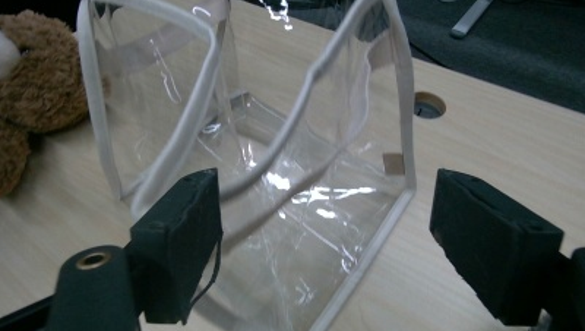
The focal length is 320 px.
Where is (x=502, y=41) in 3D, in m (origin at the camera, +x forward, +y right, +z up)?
(1.502, 1.010, 0.595)

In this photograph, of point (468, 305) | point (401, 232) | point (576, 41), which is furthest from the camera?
point (576, 41)

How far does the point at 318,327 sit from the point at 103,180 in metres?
0.273

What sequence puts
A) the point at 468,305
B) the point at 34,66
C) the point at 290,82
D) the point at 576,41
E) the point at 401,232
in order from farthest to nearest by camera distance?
the point at 576,41
the point at 290,82
the point at 34,66
the point at 401,232
the point at 468,305

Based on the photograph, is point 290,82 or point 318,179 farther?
point 290,82

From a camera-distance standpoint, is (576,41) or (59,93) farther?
(576,41)

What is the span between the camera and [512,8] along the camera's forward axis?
1665mm

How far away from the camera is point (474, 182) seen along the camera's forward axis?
0.085 metres

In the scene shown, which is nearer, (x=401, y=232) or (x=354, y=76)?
(x=401, y=232)

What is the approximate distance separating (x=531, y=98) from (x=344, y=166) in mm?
269

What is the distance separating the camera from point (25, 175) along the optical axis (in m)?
0.360

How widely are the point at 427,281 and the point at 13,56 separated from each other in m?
0.455

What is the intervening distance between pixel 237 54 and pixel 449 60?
1.284m

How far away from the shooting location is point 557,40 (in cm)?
149.2

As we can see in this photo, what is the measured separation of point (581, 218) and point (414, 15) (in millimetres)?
1638

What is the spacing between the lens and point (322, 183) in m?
0.338

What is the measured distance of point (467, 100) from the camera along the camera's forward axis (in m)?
0.402

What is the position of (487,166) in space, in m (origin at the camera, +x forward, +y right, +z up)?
(0.343, 0.214, -0.001)

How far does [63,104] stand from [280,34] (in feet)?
1.018

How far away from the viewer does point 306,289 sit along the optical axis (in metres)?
0.276

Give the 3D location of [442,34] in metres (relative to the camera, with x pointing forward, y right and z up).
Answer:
(1.552, 0.742, 0.647)

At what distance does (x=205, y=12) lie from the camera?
543mm

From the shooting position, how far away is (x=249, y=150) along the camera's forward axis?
0.368 meters
